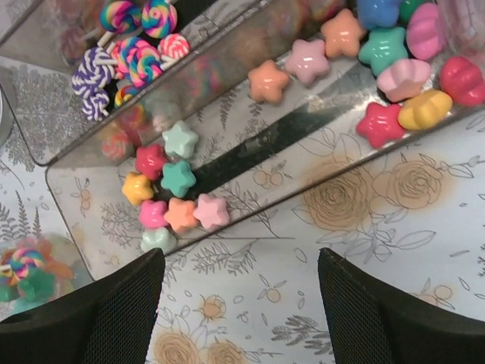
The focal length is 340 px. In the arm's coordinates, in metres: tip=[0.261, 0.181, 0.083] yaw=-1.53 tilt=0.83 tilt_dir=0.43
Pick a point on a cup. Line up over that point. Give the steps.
Cup: pixel (21, 272)
Going straight down, the gripper lands at: (285, 230)
Offset right in the image ≈ -0.183 m
Offset up in the image ≈ -0.037 m
Image right, in the arm's axes = (cos(yaw), sin(yaw)) = (cos(-1.53), sin(-1.53)) = (0.041, -0.999)
Image up, in the arm's axes = (-sin(yaw), cos(yaw)) = (0.999, 0.041)
Move = offset right · image right + offset up · image up = -0.183 · (0.041, -0.999) + (-0.037) · (0.999, 0.041) = (-0.044, 0.181) m
New position = tip + move = (0.261, 0.181) + (-0.044, 0.181) = (0.217, 0.362) m
Length of the move = √((-0.044)² + 0.181²) = 0.186 m
Lined up before the move (within 0.02 m)? 0.186 ≥ 0.02, so no
